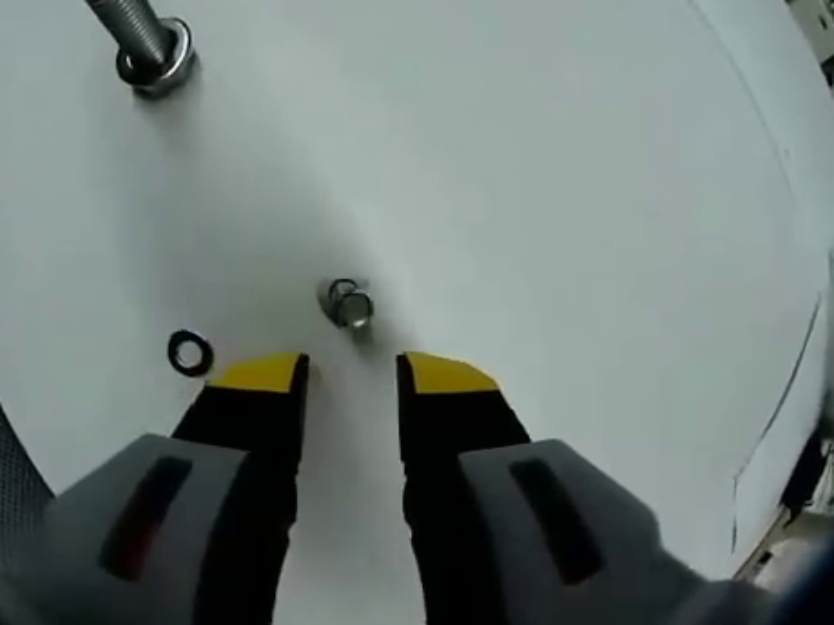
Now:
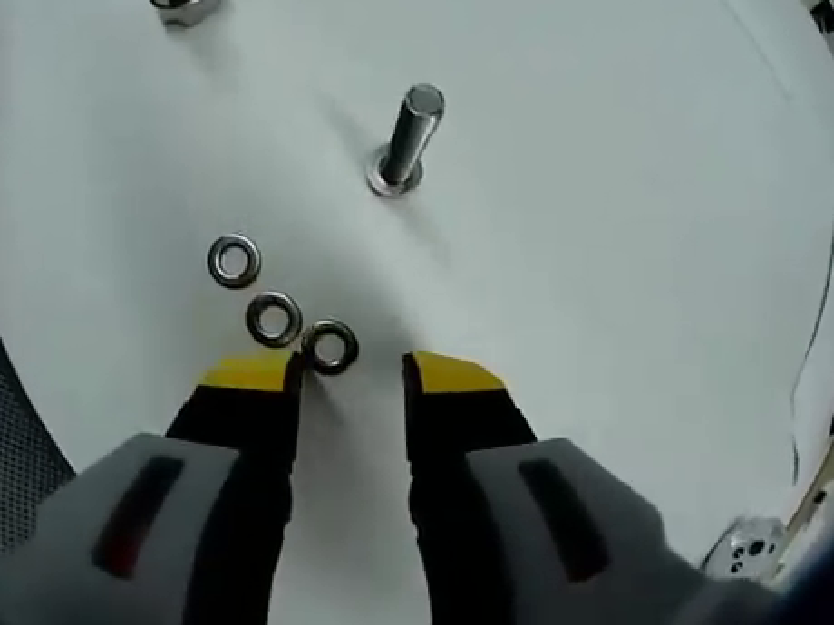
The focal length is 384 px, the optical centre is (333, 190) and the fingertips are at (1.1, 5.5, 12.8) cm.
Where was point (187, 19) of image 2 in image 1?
[157, 90]
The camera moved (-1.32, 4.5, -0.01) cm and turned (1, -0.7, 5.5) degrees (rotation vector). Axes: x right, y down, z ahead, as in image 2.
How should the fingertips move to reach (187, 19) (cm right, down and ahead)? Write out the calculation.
In image 1: (157, 90)
Lens distortion: too large to triangulate
Estimated depth ≈ 15.4 cm
Right of the camera ≈ -6.7 cm
Down from the camera ≈ -7.9 cm
From the fingertips = (right, down, depth) - fingertips = (-6.7, -7.9, 15.4) - (1.1, 5.5, 12.8) = (-7.8, -13.4, 2.6) cm
Is that point where the fingertips would close? no
